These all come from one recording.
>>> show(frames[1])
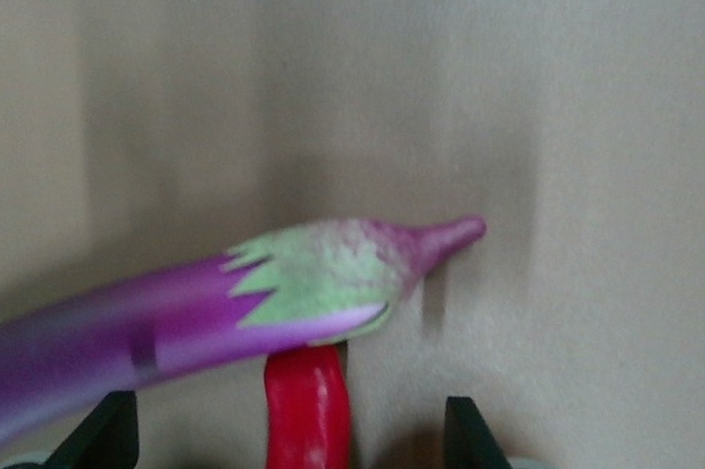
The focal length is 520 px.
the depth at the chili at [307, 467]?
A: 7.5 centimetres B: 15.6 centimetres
B: 15.6 centimetres

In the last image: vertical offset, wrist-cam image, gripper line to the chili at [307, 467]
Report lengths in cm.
Down 0.8 centimetres.

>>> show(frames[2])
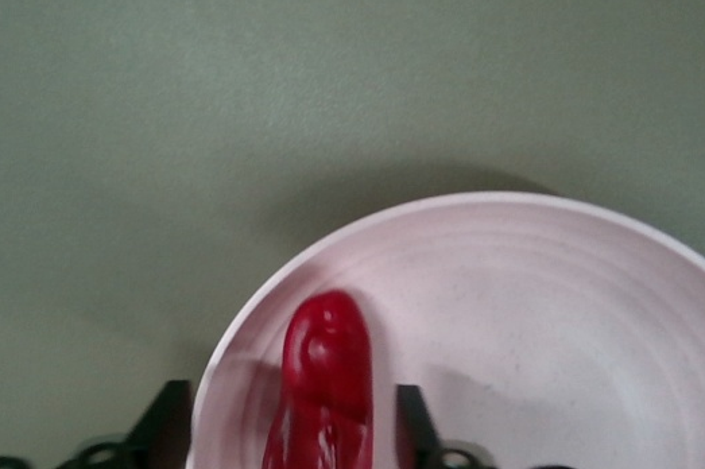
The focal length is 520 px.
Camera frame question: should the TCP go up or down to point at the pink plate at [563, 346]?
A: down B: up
B: up

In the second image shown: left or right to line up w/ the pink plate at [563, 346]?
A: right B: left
A: right

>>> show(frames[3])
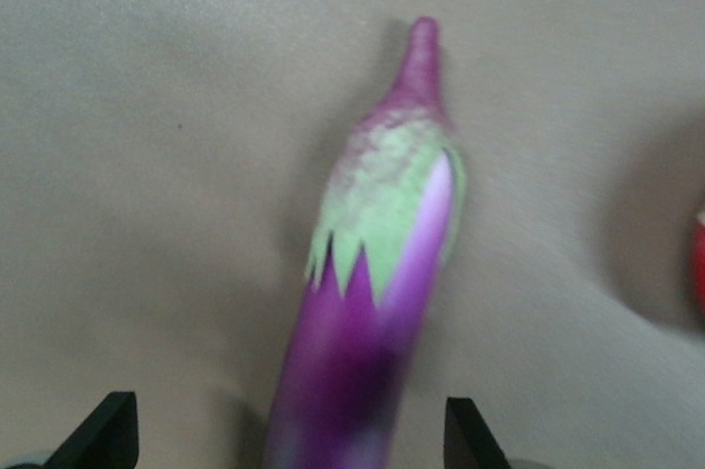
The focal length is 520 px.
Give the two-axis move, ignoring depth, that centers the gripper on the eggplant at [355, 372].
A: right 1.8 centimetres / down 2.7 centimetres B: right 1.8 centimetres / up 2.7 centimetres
B: right 1.8 centimetres / up 2.7 centimetres

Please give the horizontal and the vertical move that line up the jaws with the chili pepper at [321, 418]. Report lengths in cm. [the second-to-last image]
Right 0.9 centimetres / up 0.4 centimetres.

